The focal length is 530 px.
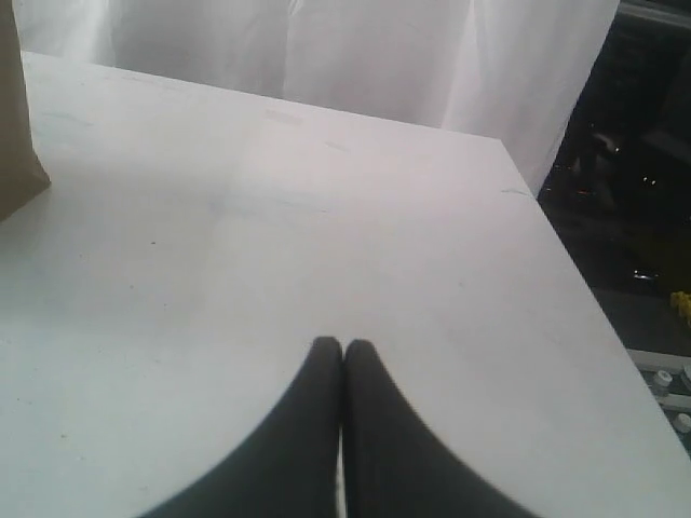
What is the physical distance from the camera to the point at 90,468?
0.855 feet

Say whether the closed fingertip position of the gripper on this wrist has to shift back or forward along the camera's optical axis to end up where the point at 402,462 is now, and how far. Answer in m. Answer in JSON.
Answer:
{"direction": "back", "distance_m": 0.049}

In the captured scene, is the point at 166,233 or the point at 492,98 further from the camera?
the point at 492,98

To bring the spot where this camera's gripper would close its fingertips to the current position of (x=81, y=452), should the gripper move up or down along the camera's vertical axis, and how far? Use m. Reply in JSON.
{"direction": "down", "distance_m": 0.075}

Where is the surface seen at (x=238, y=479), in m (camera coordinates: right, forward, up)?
(-0.013, 0.065, -0.030)

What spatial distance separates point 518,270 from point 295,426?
42.4 cm

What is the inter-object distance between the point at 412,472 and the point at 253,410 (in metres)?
0.252

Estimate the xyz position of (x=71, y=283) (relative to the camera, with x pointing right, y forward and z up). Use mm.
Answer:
(-183, 361, -31)

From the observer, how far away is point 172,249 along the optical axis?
409 mm

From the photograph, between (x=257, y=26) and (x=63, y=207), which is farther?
(x=257, y=26)

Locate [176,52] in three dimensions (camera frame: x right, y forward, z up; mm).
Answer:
(-231, 739, 255)

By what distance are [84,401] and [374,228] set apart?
27.8cm

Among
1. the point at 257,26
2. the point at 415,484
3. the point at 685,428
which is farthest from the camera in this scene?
the point at 685,428

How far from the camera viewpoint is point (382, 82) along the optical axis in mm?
772

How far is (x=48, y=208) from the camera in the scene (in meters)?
0.422

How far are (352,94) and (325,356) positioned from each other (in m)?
0.713

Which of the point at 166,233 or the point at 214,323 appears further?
the point at 166,233

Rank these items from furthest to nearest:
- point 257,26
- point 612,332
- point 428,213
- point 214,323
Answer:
point 257,26 → point 428,213 → point 612,332 → point 214,323

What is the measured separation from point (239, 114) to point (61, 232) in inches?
11.55

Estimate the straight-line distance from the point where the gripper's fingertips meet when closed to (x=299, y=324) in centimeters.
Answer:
25.1

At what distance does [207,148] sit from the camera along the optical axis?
55.8 centimetres

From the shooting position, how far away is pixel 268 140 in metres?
0.599

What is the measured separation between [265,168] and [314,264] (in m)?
0.160

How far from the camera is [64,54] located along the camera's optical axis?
74.5 cm

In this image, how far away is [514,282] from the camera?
0.456 metres

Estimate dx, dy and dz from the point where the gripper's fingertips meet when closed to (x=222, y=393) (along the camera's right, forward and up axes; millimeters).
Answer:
(-70, 190, -59)

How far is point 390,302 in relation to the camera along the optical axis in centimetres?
40.5
